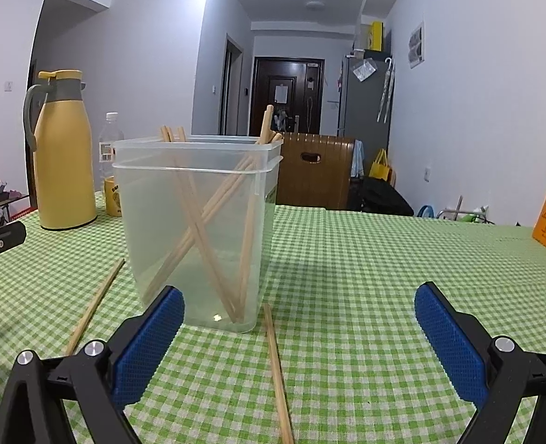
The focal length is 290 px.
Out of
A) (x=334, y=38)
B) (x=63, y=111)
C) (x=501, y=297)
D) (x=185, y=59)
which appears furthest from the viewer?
(x=334, y=38)

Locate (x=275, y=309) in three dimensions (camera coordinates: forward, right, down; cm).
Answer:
(30.5, 0.1, 9.6)

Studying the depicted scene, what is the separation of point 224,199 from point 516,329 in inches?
13.74

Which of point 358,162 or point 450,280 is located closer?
point 450,280

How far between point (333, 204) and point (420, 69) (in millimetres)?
1466

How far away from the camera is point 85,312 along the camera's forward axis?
0.841 ft

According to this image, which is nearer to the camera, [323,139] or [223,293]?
[223,293]

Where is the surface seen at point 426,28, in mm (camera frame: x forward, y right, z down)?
(1546, 1113, -1428)

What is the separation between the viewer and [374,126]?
2.793 m

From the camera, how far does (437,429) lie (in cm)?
14.3

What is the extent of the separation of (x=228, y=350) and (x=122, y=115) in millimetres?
3158

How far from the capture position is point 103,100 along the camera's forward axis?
104.01 inches

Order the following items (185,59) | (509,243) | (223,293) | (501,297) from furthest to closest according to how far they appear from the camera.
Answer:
(185,59) → (509,243) → (501,297) → (223,293)

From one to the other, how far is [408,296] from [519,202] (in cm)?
84.3

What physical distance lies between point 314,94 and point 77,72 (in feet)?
14.647

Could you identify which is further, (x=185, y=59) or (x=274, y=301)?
(x=185, y=59)

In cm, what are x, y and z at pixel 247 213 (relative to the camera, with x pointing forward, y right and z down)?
(22.3, -2.0, -0.7)

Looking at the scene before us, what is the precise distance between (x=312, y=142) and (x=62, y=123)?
3.474ft

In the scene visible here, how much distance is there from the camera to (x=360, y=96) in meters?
2.723

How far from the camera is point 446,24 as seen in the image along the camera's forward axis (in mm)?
1220

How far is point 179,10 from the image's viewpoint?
7.369 feet

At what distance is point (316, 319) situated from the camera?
0.950ft

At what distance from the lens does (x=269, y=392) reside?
196 millimetres
